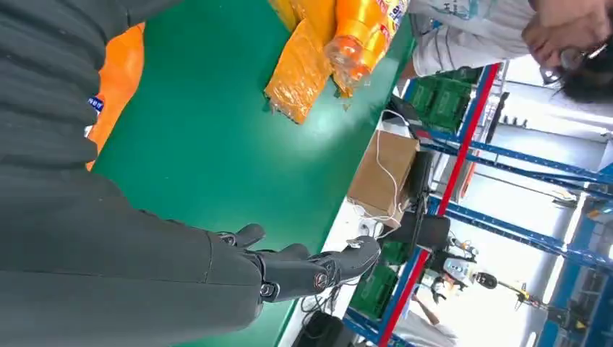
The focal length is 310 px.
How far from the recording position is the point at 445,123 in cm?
259.9

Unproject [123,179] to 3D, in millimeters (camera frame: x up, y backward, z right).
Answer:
(-4, -299, -176)

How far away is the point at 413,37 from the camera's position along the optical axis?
89.7 centimetres

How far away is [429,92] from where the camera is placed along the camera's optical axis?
273.6 centimetres

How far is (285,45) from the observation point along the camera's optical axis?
434 mm

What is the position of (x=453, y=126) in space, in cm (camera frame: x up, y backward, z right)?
(40.6, -258.9, 122.0)

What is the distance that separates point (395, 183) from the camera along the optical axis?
0.801 meters

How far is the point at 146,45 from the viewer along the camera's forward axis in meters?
0.278

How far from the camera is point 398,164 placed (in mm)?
818

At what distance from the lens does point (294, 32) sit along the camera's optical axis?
1.436 ft

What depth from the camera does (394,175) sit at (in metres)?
0.812
